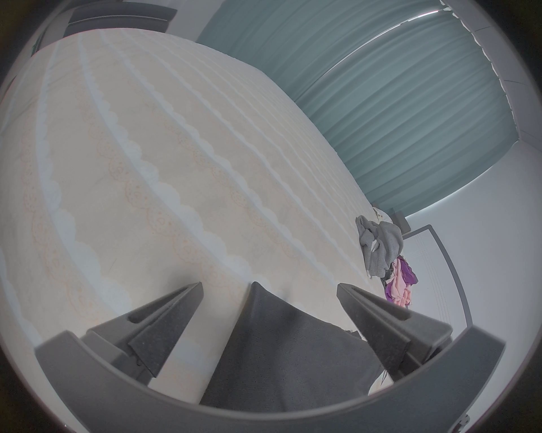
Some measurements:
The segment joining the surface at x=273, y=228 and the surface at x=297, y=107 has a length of 105.1 cm.
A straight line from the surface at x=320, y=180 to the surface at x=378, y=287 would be 39.7 cm long.
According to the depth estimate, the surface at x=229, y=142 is 18.5 cm from the camera.
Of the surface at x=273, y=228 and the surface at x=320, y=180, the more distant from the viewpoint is the surface at x=320, y=180.
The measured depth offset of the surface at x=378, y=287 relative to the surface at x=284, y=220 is 19.3 cm.
